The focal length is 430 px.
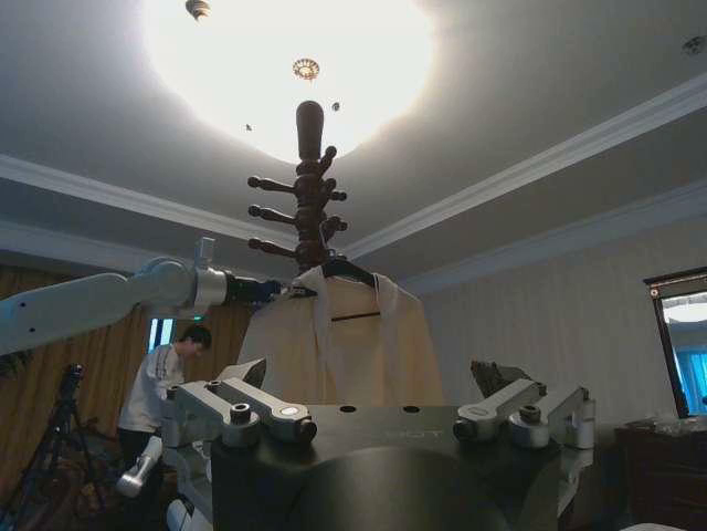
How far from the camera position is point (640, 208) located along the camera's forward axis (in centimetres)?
323.5

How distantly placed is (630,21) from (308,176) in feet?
5.716

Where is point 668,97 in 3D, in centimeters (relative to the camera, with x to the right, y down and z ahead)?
(170.8, -91.0, 228.4)

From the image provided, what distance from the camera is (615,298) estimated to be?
3.271m

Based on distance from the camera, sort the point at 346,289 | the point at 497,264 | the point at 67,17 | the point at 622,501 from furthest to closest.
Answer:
the point at 497,264 → the point at 622,501 → the point at 67,17 → the point at 346,289

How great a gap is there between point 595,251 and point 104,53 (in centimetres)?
355.7

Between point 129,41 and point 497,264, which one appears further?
point 497,264

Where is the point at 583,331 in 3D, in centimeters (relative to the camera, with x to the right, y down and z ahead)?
(186.6, 49.8, 341.0)

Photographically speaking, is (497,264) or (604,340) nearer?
(604,340)

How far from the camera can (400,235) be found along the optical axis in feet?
12.502

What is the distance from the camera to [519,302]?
390.9 centimetres

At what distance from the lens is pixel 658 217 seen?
314.0 centimetres

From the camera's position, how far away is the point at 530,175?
113.72 inches

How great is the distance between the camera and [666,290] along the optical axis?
2.973 metres

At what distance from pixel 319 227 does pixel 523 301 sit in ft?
10.688

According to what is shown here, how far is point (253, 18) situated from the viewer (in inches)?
70.19

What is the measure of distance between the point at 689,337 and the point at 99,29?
3.790 meters

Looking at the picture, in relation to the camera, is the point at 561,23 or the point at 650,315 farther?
the point at 650,315

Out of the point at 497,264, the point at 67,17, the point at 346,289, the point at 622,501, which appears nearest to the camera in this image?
the point at 346,289

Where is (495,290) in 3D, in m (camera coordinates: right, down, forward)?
(1.407, 0.209, 4.141)

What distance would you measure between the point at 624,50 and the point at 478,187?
4.278ft

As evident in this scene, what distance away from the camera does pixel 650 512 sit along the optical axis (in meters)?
2.469

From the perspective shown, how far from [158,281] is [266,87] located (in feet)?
5.335
